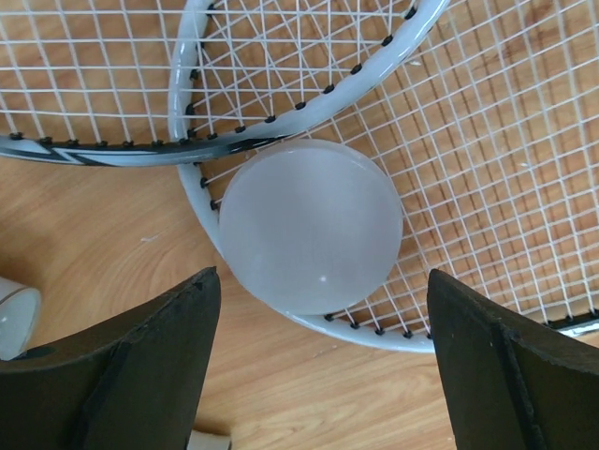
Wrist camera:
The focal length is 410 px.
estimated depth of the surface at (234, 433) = 203 millimeters.
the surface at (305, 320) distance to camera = 164 millimeters.
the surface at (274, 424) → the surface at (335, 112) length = 154 millimeters.
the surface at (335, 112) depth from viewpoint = 127 millimeters.
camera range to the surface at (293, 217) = 128 millimeters.
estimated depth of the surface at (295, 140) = 127 millimeters.
